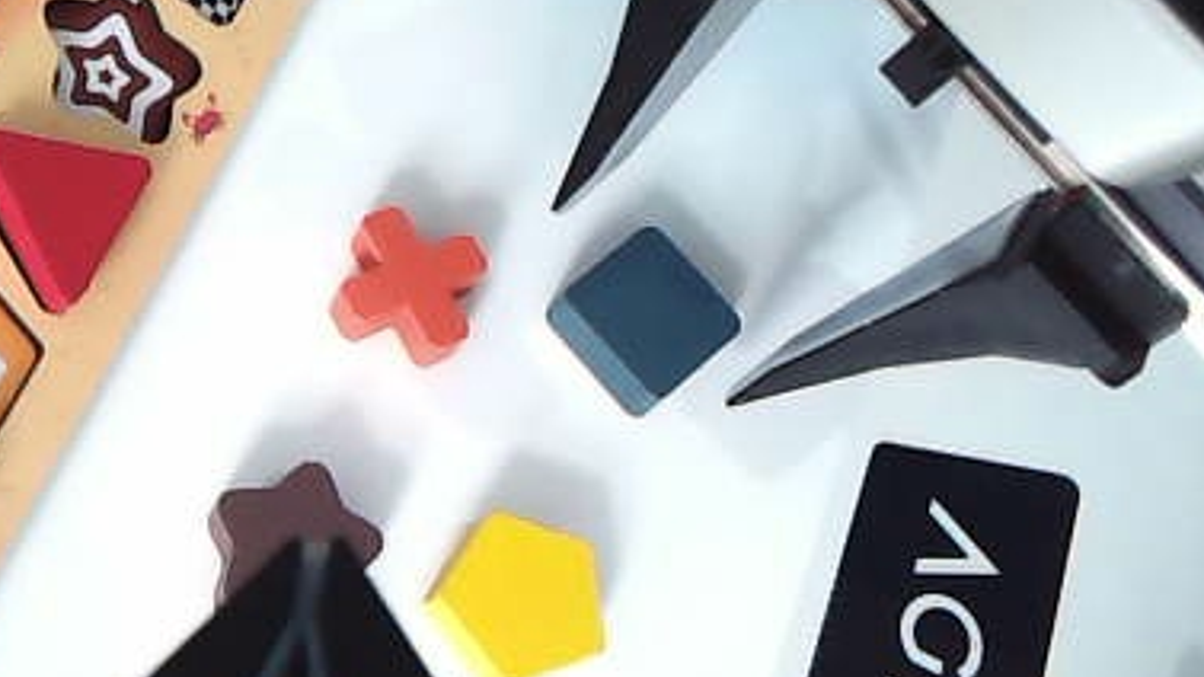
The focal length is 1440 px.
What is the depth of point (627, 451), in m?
0.332
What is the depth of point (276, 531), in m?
0.279
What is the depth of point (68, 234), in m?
0.276
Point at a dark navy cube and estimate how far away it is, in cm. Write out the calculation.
Position in the image: (643, 317)
Edge pixels: (598, 264), (689, 371)
Size in pixels = √((689 - 598)² + (371 - 264)²) = 140 px
True size ≈ 3.2 cm
Depth = focal length · true size / size in pixels = 1440 · 3.2 / 140 = 32.9 cm
